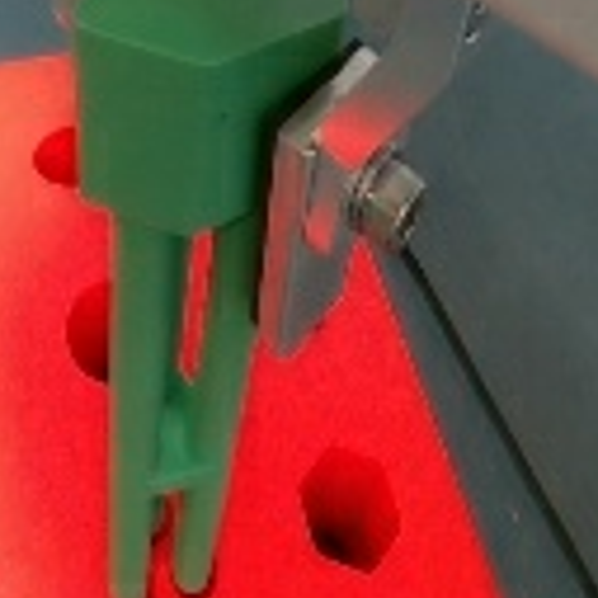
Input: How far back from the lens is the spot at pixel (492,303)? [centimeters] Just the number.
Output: 35.3
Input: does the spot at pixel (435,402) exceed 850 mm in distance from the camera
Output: no
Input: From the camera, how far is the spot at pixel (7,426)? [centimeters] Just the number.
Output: 23.6
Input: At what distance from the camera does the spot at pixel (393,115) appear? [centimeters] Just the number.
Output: 11.0
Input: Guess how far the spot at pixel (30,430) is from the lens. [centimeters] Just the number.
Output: 23.8
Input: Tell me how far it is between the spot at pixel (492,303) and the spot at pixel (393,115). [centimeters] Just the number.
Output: 25.4
